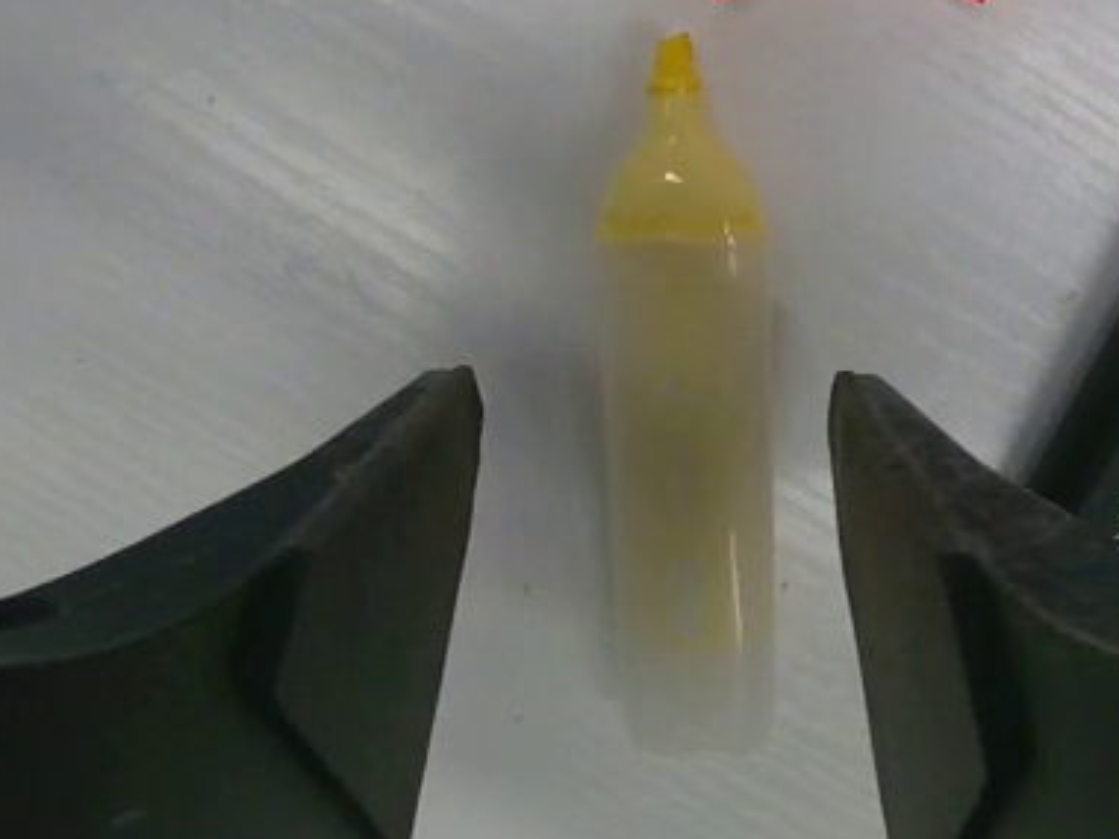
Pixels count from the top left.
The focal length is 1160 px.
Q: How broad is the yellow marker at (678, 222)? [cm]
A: 2.4 cm
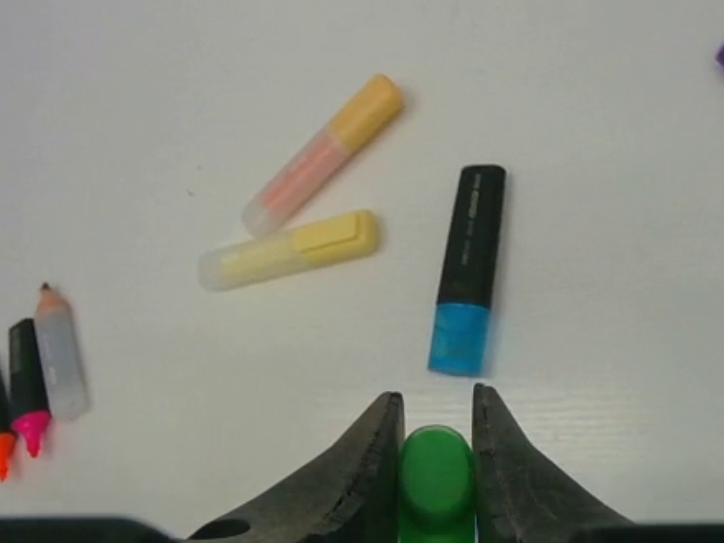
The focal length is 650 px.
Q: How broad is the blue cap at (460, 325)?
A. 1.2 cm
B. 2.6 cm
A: B. 2.6 cm
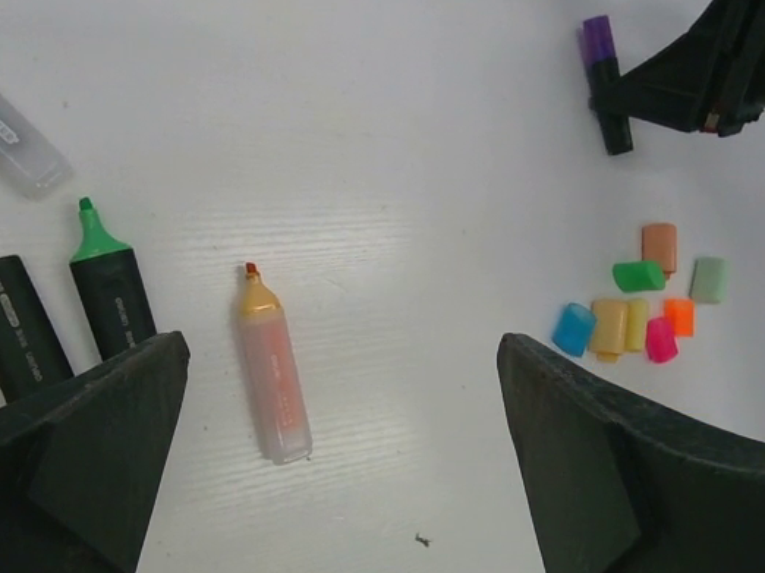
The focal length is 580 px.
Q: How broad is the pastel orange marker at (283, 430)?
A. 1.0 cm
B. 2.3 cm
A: B. 2.3 cm
